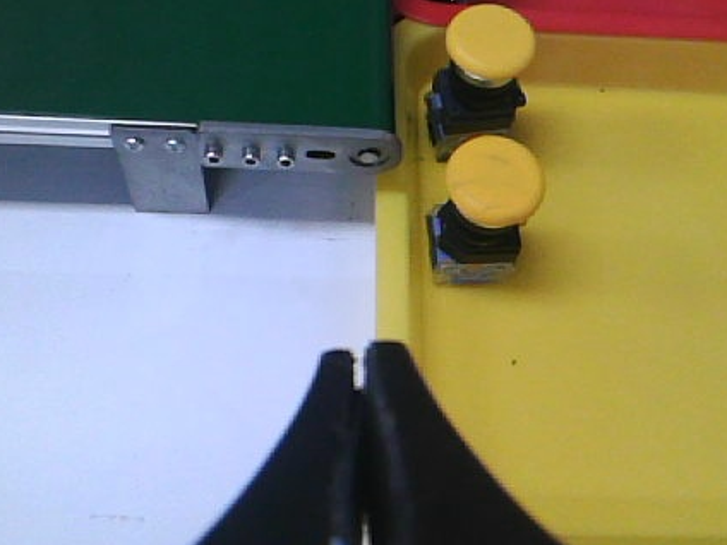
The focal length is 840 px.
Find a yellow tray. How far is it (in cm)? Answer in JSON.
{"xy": [681, 383], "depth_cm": 35.8}
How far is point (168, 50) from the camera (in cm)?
34.5
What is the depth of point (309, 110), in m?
0.335
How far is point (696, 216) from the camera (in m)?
0.402
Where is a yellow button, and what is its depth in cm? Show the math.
Position in the image: (494, 177)
Endpoints: (446, 181), (544, 181)
Span in the image = 544 - 446 = 98 px
Physical span: about 3.7 cm
Distance = focal length * physical span / span in the image = 840 * 3.7 / 98 = 31.7 cm
